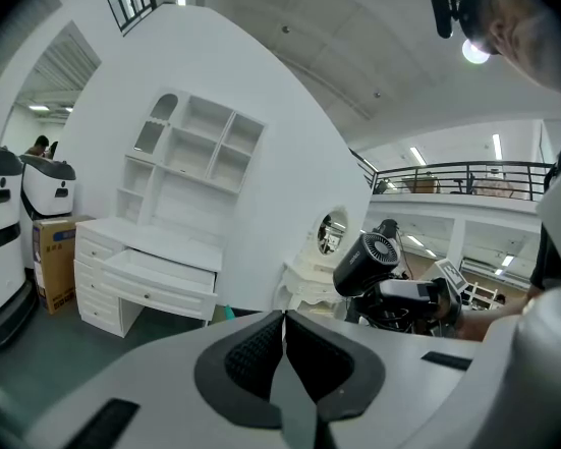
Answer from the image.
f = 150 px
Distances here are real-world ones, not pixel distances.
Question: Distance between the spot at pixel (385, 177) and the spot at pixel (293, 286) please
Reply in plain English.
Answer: It's about 4.70 meters.

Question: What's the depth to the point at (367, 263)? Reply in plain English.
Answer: Its depth is about 0.19 meters.

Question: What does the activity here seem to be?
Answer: Unclear; perhaps testing or operating a robot gripper.

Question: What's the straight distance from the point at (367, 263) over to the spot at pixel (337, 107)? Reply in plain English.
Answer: The distance is about 5.23 meters.

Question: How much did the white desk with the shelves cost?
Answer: Can't tell from the photo.

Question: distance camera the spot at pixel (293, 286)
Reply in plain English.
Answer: About 1.37 meters from the camera.

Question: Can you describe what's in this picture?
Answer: A wide-angle view from a black gripper over a pale surface shows a large white room with a white desk and shelves, a vanity with an oval mirror, robot-like machines on the left, a person at the right edge, and a railed upper level.

